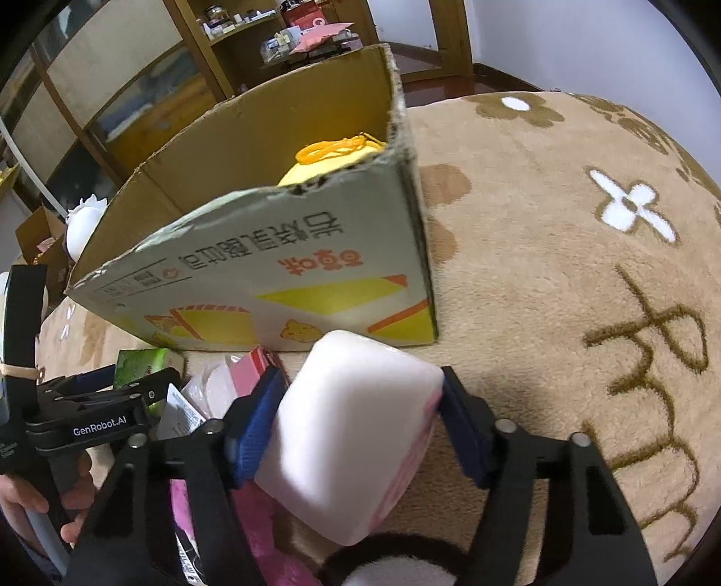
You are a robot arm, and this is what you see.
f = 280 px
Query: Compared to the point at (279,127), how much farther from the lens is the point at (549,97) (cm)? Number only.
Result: 6.3
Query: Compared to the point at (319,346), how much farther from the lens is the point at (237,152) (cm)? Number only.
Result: 8.3
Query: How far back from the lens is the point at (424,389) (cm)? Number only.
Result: 9.2
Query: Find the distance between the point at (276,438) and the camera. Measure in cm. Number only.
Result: 8.9
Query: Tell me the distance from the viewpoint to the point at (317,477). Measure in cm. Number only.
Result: 7.9
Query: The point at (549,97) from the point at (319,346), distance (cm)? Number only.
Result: 41.5
